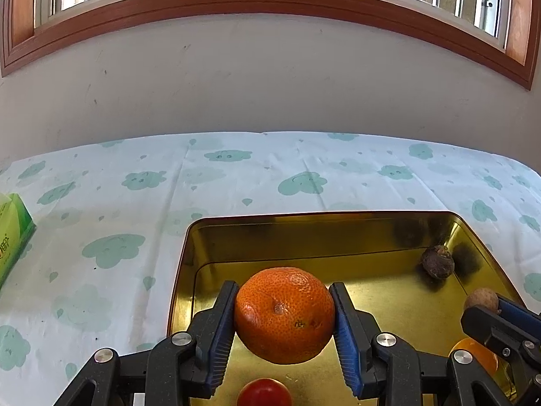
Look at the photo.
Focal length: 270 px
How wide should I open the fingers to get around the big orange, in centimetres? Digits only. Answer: 4.0
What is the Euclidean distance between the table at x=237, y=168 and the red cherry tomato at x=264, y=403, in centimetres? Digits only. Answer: 28.8
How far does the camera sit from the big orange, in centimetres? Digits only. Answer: 9.3
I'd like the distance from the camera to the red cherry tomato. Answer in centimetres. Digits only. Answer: 11.3
